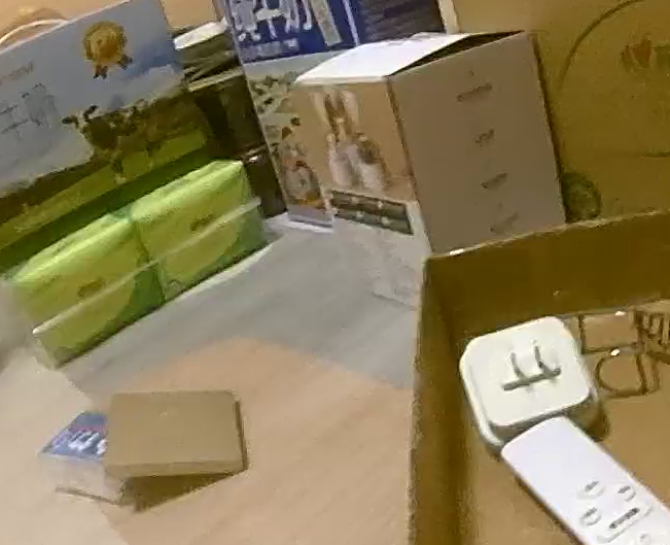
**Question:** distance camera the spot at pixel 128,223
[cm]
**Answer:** ~71.9 cm

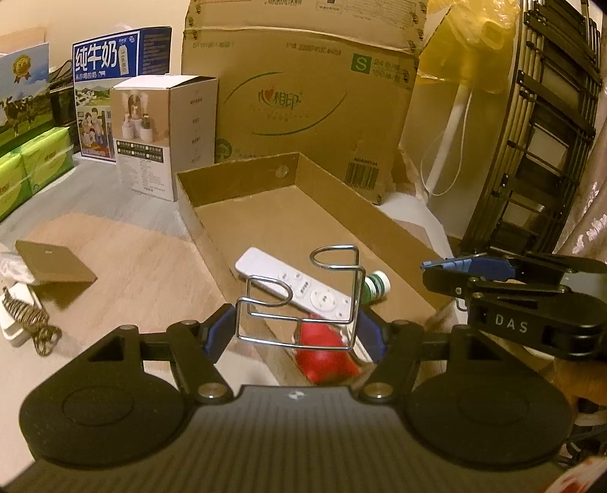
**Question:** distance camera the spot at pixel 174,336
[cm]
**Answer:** ~8.6 cm

